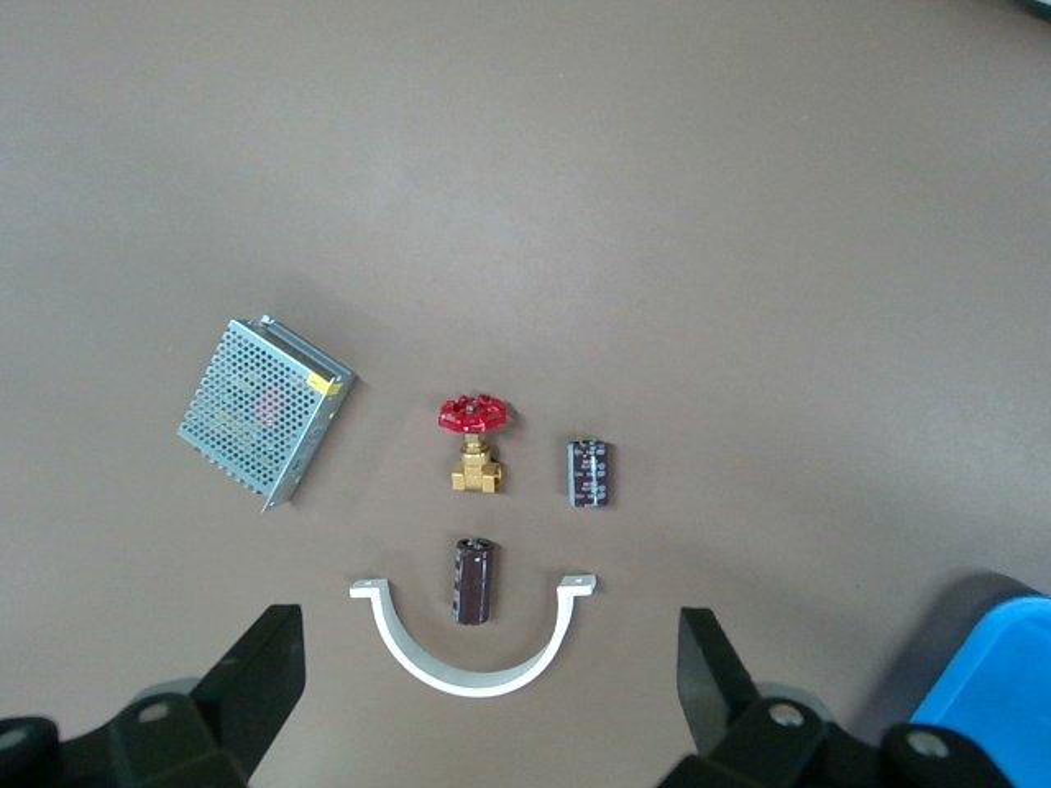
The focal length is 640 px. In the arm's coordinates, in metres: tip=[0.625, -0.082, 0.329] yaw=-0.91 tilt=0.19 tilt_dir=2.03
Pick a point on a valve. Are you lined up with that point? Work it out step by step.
Valve: at (468, 417)
Where the gripper would land: (596, 463)
Gap right in the picture ≈ -0.091 m
Gap up in the picture ≈ 0.036 m
Picture right, in the arm's axes = (cos(yaw), sin(yaw)) = (cos(-0.91), sin(-0.91)) = (0.614, -0.790)
Picture up, in the arm's axes = (-sin(yaw), cos(yaw)) = (0.790, 0.614)
Move = gap right × picture right + gap up × picture up = -0.091 × (0.614, -0.790) + 0.036 × (0.790, 0.614) = (-0.027, 0.094) m
New position = tip + move = (0.625, -0.082) + (-0.027, 0.094) = (0.598, 0.012) m
Distance to move = √((-0.027)² + 0.094²) = 0.098 m
Lined up (within 0.02 m)? 0.098 ≥ 0.02, so no
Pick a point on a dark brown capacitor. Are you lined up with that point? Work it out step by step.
Dark brown capacitor: at (472, 578)
Where the gripper would land: (596, 463)
Gap right in the picture ≈ -0.099 m
Gap up in the picture ≈ -0.092 m
Picture right, in the arm's axes = (cos(yaw), sin(yaw)) = (cos(-0.91), sin(-0.91)) = (0.614, -0.790)
Picture up, in the arm's axes = (-sin(yaw), cos(yaw)) = (0.790, 0.614)
Move = gap right × picture right + gap up × picture up = -0.099 × (0.614, -0.790) + (-0.092) × (0.790, 0.614) = (-0.133, 0.022) m
New position = tip + move = (0.625, -0.082) + (-0.133, 0.022) = (0.492, -0.060) m
Distance to move = √((-0.133)² + 0.022²) = 0.135 m
Lined up (within 0.02 m)? 0.135 ≥ 0.02, so no
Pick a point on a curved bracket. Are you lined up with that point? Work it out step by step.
Curved bracket: at (462, 682)
Where the gripper would land: (596, 463)
Gap right in the picture ≈ -0.113 m
Gap up in the picture ≈ -0.182 m
Picture right, in the arm's axes = (cos(yaw), sin(yaw)) = (cos(-0.91), sin(-0.91)) = (0.614, -0.790)
Picture up, in the arm's axes = (-sin(yaw), cos(yaw)) = (0.790, 0.614)
Move = gap right × picture right + gap up × picture up = -0.113 × (0.614, -0.790) + (-0.182) × (0.790, 0.614) = (-0.213, -0.022) m
New position = tip + move = (0.625, -0.082) + (-0.213, -0.022) = (0.412, -0.104) m
Distance to move = √((-0.213)² + (-0.022)²) = 0.214 m
Lined up (within 0.02 m)? 0.214 ≥ 0.02, so no
